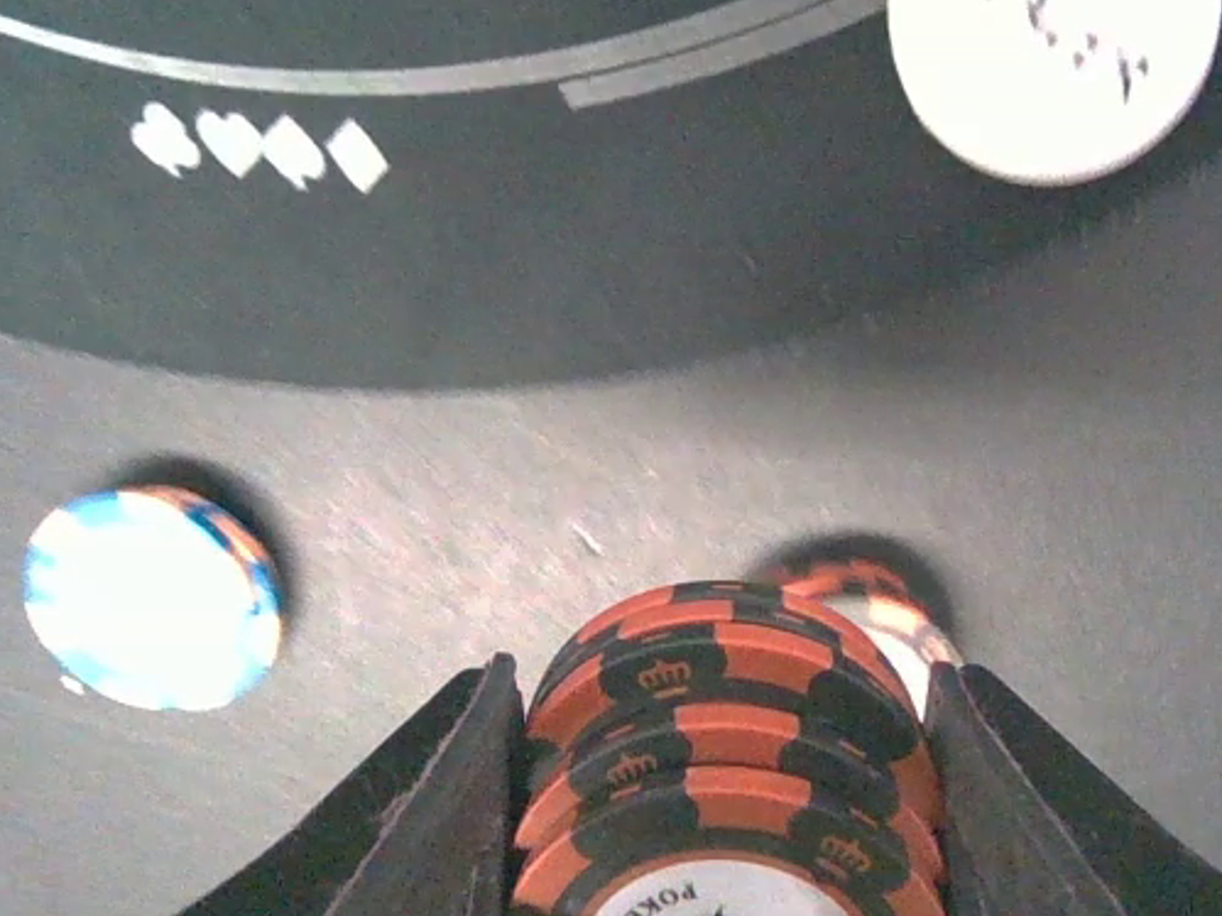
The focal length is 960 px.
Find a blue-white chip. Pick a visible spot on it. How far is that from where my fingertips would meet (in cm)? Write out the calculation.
Where the fingertips would meet: at (723, 716), depth ≈ 9.6 cm
Blue-white chip: at (153, 601), depth ≈ 16.4 cm
Forward = object depth - fingertip depth = 16.4 - 9.6 = 6.8 cm
Right of the fingertips ≈ -9.6 cm
Down from the fingertips ≈ 0.4 cm
Total distance = √(forward² + right² + down²) = √(6.8² + (-9.6)² + 0.4²) = 11.8 cm
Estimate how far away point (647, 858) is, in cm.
6.9
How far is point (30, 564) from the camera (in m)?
0.164
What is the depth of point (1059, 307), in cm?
15.3
